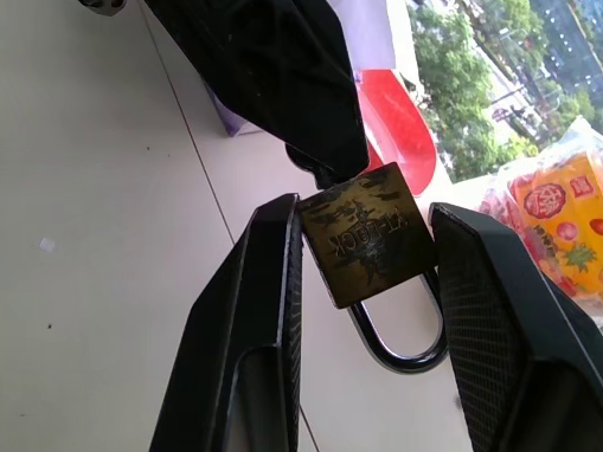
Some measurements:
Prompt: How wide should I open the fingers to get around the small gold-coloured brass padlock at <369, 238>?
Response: 2.4 cm

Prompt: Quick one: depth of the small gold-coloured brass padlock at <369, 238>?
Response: 10.0 cm

